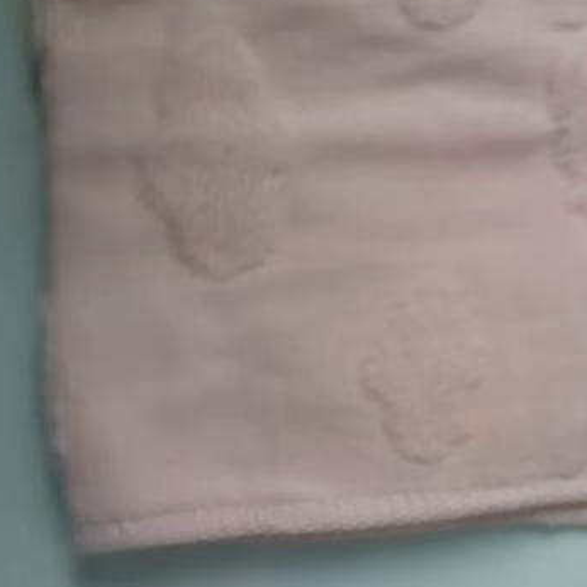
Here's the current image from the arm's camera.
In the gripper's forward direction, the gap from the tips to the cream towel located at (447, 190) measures 111 mm.
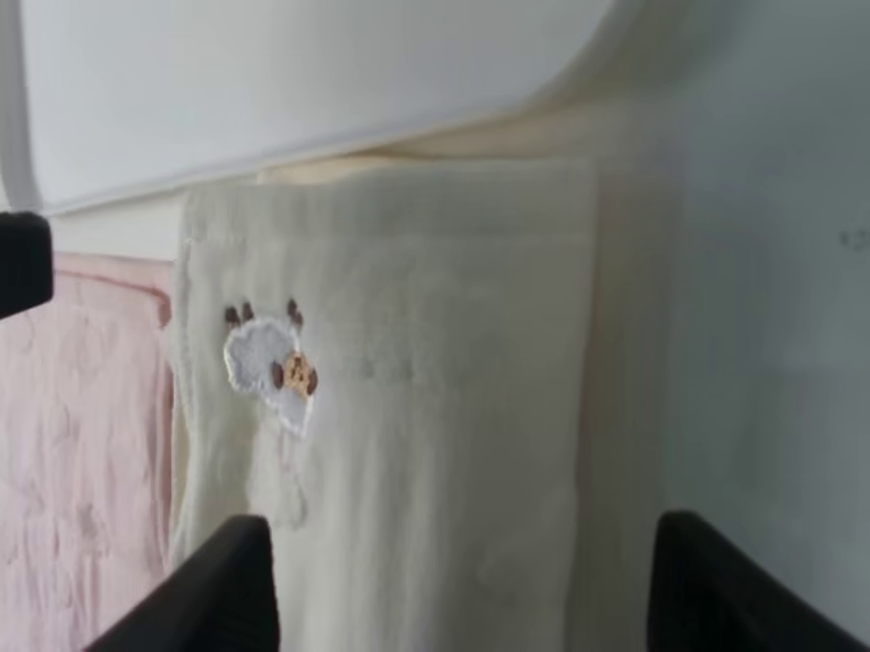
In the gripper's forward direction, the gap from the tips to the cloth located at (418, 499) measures 44 mm.
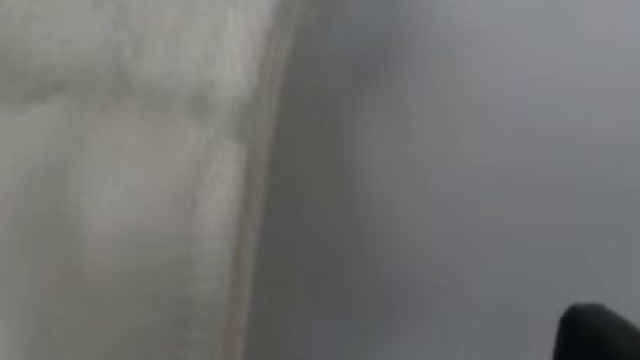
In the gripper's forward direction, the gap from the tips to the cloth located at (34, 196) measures 36 mm.
